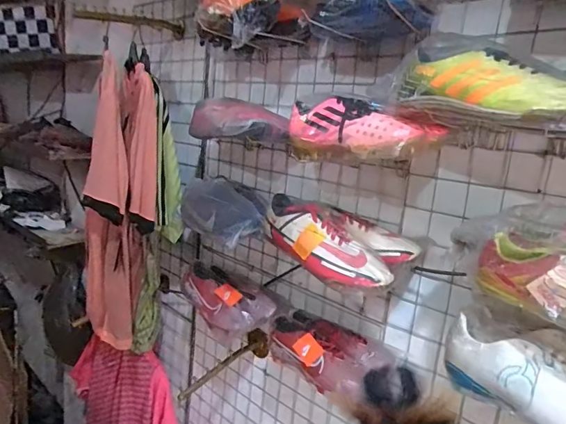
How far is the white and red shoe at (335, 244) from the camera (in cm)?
72.5
